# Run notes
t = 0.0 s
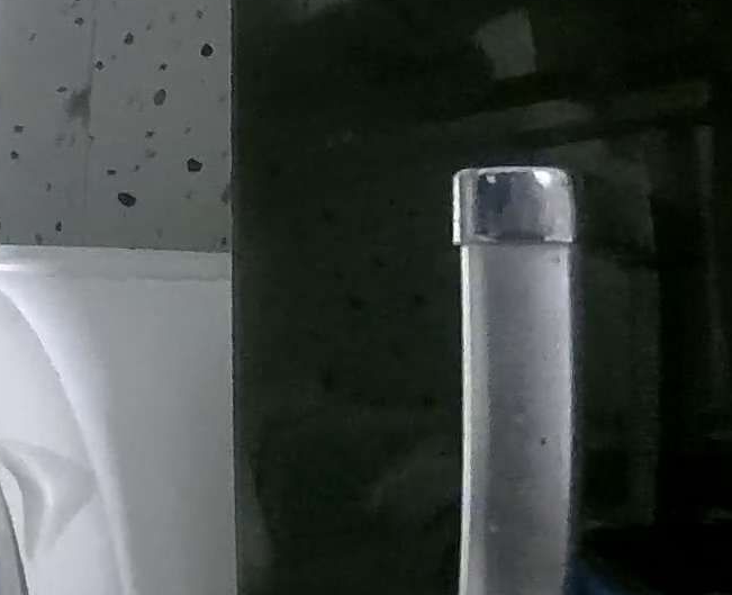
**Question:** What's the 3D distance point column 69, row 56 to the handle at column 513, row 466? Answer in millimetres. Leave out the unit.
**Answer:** 385

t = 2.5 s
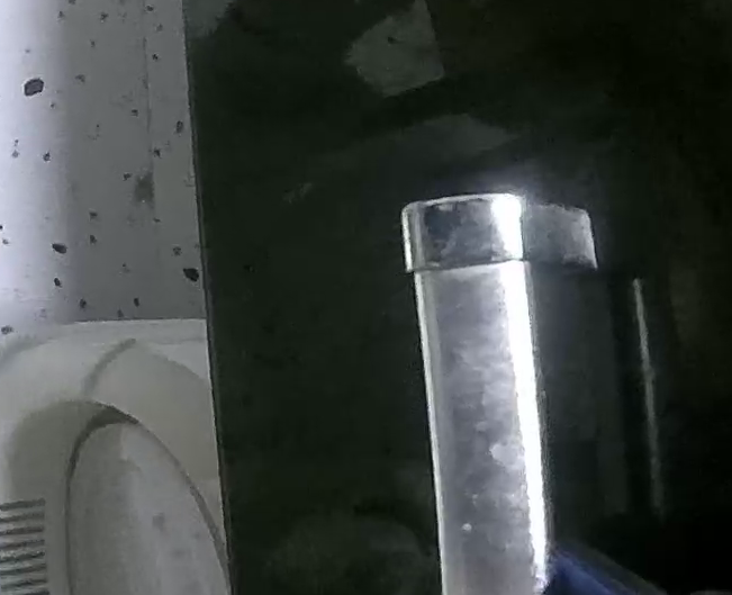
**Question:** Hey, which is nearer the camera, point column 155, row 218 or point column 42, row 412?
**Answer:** point column 42, row 412

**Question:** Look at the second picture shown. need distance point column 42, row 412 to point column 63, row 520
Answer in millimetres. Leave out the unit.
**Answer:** 43

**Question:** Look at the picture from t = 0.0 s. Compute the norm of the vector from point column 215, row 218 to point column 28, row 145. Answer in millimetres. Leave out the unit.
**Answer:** 119

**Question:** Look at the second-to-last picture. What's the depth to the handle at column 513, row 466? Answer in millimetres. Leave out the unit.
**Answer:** 115

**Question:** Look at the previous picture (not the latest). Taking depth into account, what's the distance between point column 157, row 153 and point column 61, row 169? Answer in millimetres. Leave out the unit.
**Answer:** 62

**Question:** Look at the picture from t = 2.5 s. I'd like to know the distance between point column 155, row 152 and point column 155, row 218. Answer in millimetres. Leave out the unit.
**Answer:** 42

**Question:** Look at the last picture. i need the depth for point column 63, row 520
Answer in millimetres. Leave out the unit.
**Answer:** 297

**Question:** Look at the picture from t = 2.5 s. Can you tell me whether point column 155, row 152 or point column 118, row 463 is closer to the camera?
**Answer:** point column 118, row 463

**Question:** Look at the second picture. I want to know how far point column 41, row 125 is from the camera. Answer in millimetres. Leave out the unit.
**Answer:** 432

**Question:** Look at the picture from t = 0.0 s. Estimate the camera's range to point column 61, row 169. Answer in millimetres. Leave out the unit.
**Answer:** 412

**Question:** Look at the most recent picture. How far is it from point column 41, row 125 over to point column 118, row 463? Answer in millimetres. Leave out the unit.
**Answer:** 225

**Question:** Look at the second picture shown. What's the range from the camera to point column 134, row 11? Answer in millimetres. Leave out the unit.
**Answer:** 493

